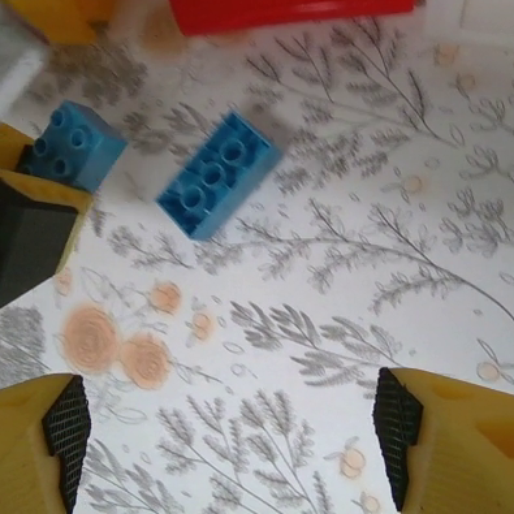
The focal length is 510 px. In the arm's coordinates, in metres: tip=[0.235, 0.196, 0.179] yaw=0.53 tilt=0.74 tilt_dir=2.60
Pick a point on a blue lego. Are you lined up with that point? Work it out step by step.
Blue lego: at (234, 162)
Where the gripper would land if lowered straight down: (367, 334)
Gap right in the image: about -0.056 m
Gap up in the image: about 0.087 m
Image right, in the arm's axes = (cos(yaw), sin(yaw)) = (cos(0.53), sin(0.53)) = (0.863, 0.506)
Image up, in the arm's axes = (-sin(yaw), cos(yaw)) = (-0.506, 0.863)
Move = gap right * image right + gap up * image up = -0.056 * (0.863, 0.506) + 0.087 * (-0.506, 0.863) = (-0.092, 0.047) m
New position = tip + move = (0.235, 0.196) + (-0.092, 0.047) = (0.143, 0.243) m
Length of the move = sqrt((-0.092)^2 + 0.047^2) = 0.103 m
Lined up (within 0.02 m)? 0.103 >= 0.02, so no
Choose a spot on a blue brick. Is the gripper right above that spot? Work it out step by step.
Blue brick: at (78, 148)
Where the gripper would land if lowered straight down: (367, 334)
Gap right in the image: about -0.109 m
Gap up in the image: about 0.086 m
Image right, in the arm's axes = (cos(yaw), sin(yaw)) = (cos(0.53), sin(0.53)) = (0.863, 0.506)
Image up, in the arm's axes = (-sin(yaw), cos(yaw)) = (-0.506, 0.863)
Move = gap right * image right + gap up * image up = -0.109 * (0.863, 0.506) + 0.086 * (-0.506, 0.863) = (-0.138, 0.019) m
New position = tip + move = (0.235, 0.196) + (-0.138, 0.019) = (0.097, 0.215) m
Length of the move = sqrt((-0.138)^2 + 0.019^2) = 0.139 m
Lined up (within 0.02 m)? 0.139 >= 0.02, so no
